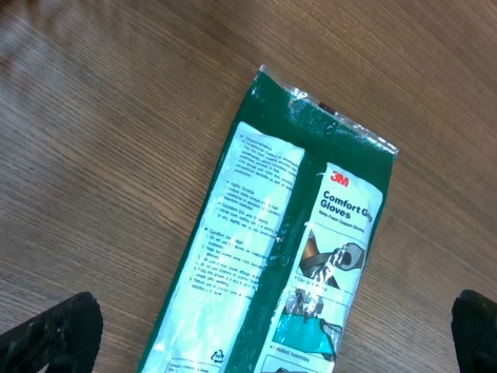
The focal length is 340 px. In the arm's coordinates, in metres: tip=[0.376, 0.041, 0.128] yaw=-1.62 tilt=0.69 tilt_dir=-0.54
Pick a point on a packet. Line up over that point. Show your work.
Packet: at (251, 321)
Going straight down, the gripper lands at: (200, 269)
Error right in the picture ≈ 0.034 m
Error up in the picture ≈ -0.033 m
Picture right, in the arm's axes = (cos(yaw), sin(yaw)) = (cos(-1.62), sin(-1.62)) = (-0.049, -0.999)
Picture up, in the arm's axes = (-sin(yaw), cos(yaw)) = (0.999, -0.049)
Move = error right × picture right + error up × picture up = 0.034 × (-0.049, -0.999) + (-0.033) × (0.999, -0.049) = (-0.035, -0.032) m
Target = tip + move = (0.376, 0.041) + (-0.035, -0.032) = (0.341, 0.009) m
Length of the move = √((-0.035)² + (-0.032)²) = 0.047 m
Lined up already (within 0.02 m)? 0.047 ≥ 0.02, so no
